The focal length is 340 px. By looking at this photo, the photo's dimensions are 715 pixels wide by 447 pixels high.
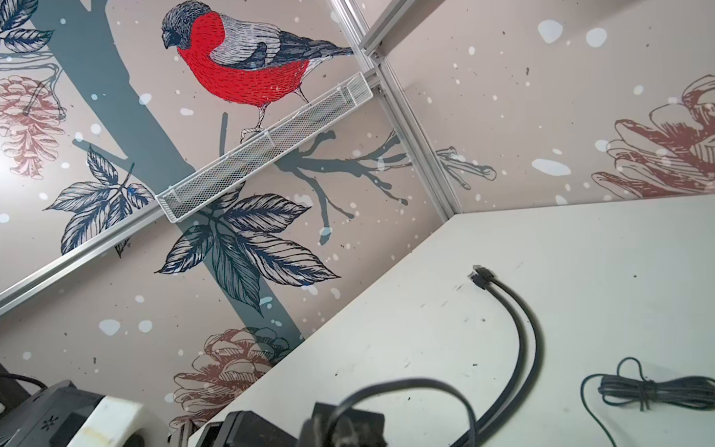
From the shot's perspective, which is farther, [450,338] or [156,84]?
[156,84]

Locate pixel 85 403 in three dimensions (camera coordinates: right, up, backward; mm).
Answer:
(-111, -69, -128)

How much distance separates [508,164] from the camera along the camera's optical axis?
0.699m

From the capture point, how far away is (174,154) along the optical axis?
0.658 m

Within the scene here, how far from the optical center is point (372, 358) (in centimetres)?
50.1

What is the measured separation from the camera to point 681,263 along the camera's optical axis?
1.202 feet

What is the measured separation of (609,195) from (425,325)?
34.8 centimetres

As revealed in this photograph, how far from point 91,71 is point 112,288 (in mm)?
378

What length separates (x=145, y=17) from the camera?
64.5 centimetres

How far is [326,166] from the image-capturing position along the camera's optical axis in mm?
783

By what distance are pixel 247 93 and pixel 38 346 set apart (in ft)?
1.944

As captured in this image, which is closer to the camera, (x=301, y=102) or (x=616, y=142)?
(x=616, y=142)

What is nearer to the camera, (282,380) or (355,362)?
(355,362)

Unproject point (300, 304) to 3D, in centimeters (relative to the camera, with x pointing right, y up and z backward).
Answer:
(-12.8, -16.8, -74.7)

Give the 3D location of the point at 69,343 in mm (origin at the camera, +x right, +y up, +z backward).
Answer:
(-527, -205, -575)

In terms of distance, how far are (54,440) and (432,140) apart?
2.671ft

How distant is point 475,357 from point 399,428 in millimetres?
113

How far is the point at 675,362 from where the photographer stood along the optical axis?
284mm

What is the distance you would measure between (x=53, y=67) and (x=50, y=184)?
196 millimetres

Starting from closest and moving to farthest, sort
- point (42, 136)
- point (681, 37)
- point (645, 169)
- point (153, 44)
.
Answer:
1. point (681, 37)
2. point (645, 169)
3. point (42, 136)
4. point (153, 44)

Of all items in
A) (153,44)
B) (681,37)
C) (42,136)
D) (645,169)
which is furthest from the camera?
(153,44)

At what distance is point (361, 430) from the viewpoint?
0.126 metres

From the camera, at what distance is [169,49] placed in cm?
66.0
